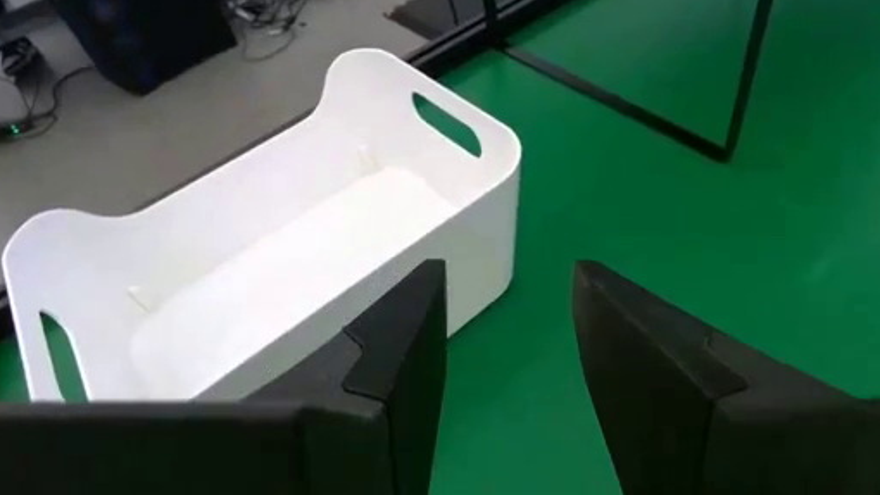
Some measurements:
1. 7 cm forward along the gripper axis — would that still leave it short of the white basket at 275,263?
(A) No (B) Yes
B
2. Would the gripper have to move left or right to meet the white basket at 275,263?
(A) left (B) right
A
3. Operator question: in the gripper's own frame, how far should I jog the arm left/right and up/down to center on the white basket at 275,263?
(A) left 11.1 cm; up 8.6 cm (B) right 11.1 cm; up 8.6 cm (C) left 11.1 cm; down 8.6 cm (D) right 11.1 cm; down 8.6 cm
C
